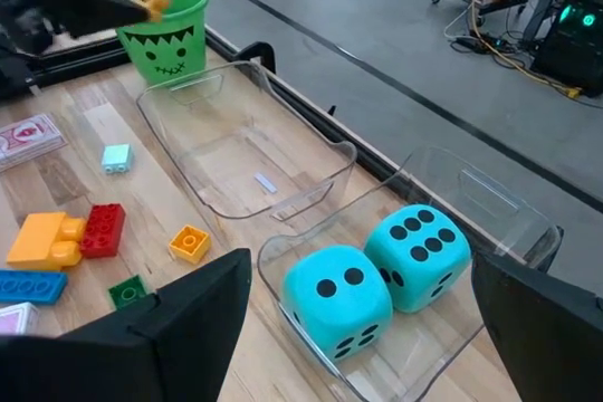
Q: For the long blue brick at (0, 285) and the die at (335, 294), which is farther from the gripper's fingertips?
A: The long blue brick.
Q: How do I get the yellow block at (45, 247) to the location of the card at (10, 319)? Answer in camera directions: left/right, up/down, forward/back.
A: Left 0.0 inches, down 2.5 inches, back 1.6 inches.
